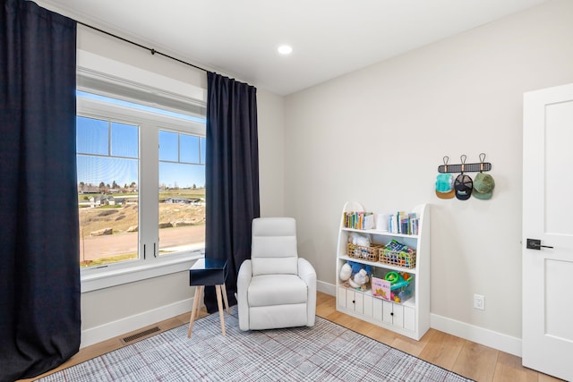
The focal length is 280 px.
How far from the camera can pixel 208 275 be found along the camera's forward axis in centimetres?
240

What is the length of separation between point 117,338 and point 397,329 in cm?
243

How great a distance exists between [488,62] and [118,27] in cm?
306

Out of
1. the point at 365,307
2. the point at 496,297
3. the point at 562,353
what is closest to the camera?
the point at 562,353

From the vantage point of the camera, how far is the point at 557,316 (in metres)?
1.83

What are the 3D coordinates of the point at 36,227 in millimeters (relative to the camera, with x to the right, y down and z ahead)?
(-1738, 255, 1910)

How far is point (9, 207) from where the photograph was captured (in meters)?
1.84

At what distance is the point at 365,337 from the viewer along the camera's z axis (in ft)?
7.73

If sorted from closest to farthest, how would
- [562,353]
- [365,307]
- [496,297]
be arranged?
[562,353], [496,297], [365,307]

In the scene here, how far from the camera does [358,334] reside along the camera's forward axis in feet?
7.93

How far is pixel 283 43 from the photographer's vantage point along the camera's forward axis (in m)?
2.53

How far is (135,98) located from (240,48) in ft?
3.58

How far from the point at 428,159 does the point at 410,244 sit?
0.82m

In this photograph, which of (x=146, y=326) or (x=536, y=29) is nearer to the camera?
(x=536, y=29)

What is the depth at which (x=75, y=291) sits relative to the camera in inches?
82.4

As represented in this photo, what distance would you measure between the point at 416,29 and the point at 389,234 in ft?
5.87

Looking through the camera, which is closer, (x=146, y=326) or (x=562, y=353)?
(x=562, y=353)

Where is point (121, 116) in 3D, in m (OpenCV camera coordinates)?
(-1.50, -0.67, 2.50)

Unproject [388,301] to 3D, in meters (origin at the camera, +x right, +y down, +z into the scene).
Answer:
(0.92, 1.00, 2.48)

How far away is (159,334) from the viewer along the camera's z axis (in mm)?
2426

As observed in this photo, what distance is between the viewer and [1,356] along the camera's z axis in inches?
71.2

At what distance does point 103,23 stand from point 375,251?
3.10m

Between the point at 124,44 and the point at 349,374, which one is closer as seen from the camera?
the point at 349,374
